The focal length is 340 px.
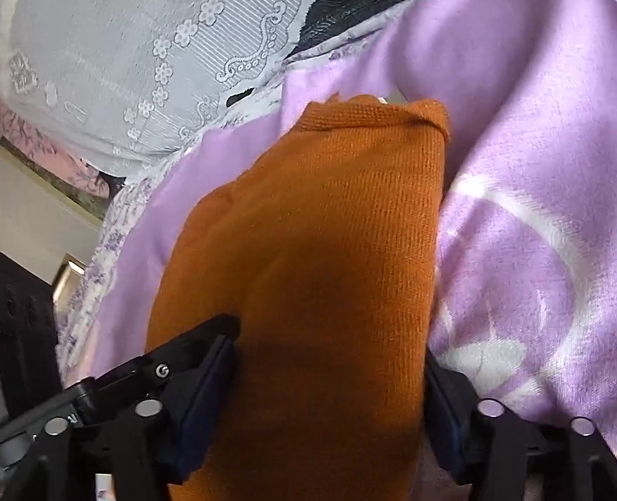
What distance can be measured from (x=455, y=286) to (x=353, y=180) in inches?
1.96

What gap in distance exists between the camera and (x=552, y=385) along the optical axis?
70 millimetres

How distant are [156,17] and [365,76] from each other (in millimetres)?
441

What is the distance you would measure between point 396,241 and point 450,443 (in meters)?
0.06

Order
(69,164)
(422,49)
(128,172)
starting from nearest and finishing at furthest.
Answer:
(422,49) < (128,172) < (69,164)

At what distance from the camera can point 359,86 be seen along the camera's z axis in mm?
196

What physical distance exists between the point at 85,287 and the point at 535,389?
0.94 m

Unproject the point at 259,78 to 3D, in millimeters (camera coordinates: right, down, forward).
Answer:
(-79, -272, 485)

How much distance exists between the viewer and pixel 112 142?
0.72m

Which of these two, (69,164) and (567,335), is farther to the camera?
(69,164)

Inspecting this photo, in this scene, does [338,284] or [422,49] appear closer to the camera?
[338,284]

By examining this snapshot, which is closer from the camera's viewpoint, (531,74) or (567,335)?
(567,335)

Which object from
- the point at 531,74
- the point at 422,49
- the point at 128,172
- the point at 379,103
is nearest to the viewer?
the point at 531,74

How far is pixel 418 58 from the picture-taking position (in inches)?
6.20

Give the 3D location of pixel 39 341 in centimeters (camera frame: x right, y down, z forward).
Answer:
(-15.6, 5.1, 14.5)

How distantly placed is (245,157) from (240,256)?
6.76 inches

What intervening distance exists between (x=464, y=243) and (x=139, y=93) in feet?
2.21

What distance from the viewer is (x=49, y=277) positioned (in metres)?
1.30

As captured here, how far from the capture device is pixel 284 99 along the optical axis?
0.782 ft

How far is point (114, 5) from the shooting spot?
0.39 meters

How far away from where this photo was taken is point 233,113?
0.38 m

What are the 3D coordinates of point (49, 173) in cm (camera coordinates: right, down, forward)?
(-129.0, -38.8, 128.8)

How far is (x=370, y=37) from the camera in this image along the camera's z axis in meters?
0.23
